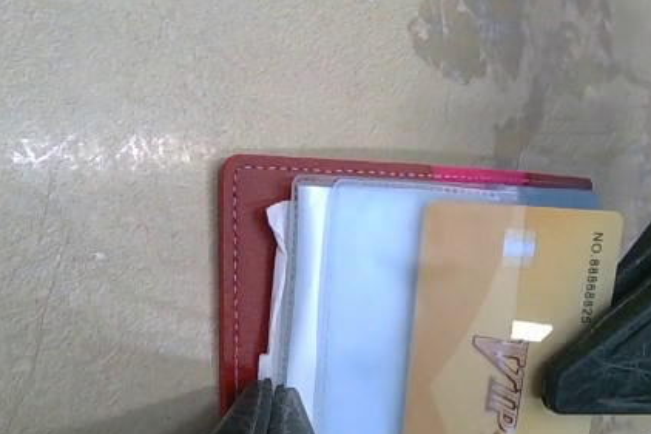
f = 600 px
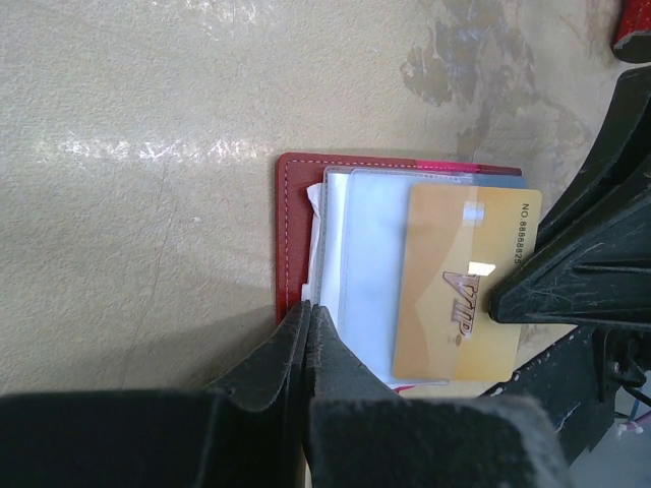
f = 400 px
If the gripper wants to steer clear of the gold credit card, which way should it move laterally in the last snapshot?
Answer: left
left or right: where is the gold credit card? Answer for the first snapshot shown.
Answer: right
